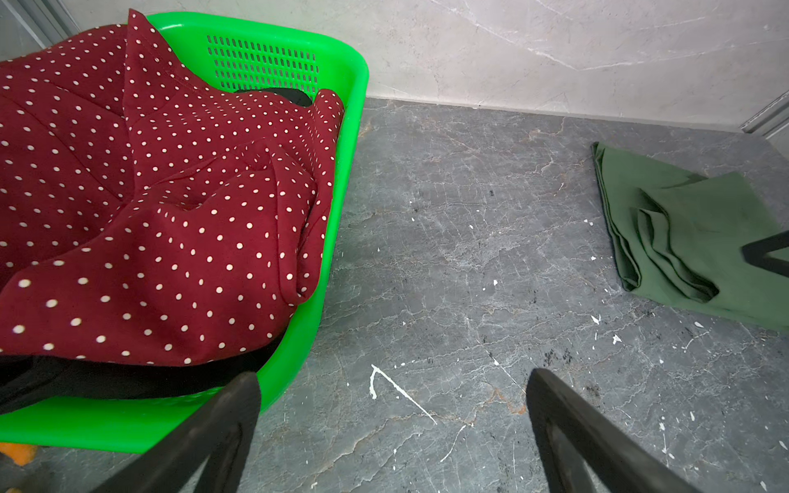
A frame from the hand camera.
Robot, how far are your fingertips from the bright green basket near column 239, row 54? Report lengths in mm. Return JSON.
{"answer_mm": 408}
Give the two-axis move, ignoring depth, that centers the gripper on the red polka-dot skirt near column 165, row 182. Report lengths in mm. Return JSON. Count right and up as positive.
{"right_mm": -194, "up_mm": 20}
how far forward must the claw go to be level with the red polka-dot skirt near column 165, row 182
Report lengths in mm. Return JSON.
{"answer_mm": 166}
